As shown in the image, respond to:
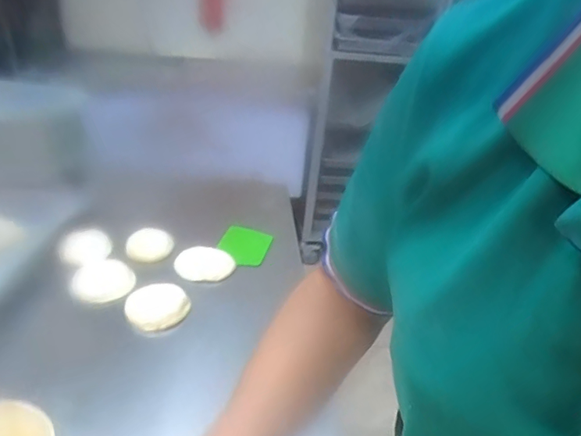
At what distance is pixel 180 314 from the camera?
691 mm

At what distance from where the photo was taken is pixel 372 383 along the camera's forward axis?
56.5 cm

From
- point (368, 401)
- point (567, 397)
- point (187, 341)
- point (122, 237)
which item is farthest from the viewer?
point (122, 237)

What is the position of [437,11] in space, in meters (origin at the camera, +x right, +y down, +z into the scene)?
(0.528, -0.741, 1.727)

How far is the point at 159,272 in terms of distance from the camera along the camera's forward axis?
0.817 meters

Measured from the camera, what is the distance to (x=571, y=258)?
7.04 inches

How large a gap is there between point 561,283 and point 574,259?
0.010 metres

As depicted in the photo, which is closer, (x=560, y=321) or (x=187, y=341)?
(x=560, y=321)

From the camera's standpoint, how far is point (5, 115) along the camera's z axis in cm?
91.3

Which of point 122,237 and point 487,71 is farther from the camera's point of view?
point 122,237

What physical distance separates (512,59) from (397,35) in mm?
1746

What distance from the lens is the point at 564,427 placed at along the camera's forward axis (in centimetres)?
17.4

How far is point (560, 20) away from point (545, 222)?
0.085 meters

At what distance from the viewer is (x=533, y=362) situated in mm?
184

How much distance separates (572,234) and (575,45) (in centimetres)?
8.0

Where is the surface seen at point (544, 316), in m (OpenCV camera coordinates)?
(0.097, 0.037, 0.184)

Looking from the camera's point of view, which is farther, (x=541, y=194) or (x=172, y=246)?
(x=172, y=246)

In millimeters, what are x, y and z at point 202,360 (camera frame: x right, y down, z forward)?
(-122, 198, 668)

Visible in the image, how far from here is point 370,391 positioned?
0.565m

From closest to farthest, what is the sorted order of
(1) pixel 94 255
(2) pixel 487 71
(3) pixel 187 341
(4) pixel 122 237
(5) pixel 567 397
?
(5) pixel 567 397 < (2) pixel 487 71 < (3) pixel 187 341 < (1) pixel 94 255 < (4) pixel 122 237

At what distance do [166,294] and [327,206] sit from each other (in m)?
1.577

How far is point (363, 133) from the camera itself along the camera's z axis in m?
2.108

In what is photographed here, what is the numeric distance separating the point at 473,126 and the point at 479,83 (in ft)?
0.075
